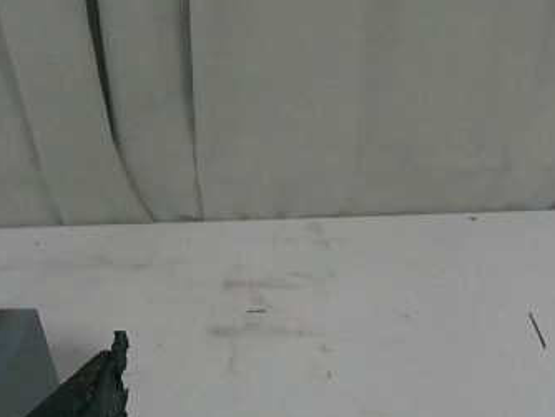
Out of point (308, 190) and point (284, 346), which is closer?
point (284, 346)

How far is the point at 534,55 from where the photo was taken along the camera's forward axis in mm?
513

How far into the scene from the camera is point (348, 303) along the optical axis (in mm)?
515

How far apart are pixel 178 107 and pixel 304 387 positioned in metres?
0.244

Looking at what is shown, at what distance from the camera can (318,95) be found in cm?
53.3

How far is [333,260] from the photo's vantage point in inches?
22.21

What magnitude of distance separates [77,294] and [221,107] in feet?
0.624

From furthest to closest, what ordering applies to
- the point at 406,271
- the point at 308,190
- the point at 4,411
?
the point at 308,190
the point at 406,271
the point at 4,411

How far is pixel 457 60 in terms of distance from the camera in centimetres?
51.7

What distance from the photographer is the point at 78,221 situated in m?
0.624

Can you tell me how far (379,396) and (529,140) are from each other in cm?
27.1

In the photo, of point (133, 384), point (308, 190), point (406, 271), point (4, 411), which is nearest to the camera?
point (4, 411)

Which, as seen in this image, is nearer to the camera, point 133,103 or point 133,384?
point 133,384

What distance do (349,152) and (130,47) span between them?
20.0 centimetres

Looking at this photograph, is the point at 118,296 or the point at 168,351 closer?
the point at 168,351

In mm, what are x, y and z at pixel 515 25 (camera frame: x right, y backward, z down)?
(183, -498, -141)

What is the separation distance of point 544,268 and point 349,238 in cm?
16.7

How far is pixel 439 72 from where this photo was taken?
0.523 meters

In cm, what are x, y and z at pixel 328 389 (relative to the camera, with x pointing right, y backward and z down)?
(3.4, -43.9, 12.1)

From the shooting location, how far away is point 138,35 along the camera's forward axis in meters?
0.496

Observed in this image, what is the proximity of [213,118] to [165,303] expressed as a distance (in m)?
0.153

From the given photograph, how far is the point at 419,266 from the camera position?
0.551 metres

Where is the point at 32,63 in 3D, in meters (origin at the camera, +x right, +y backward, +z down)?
(-0.184, -0.505, -0.109)
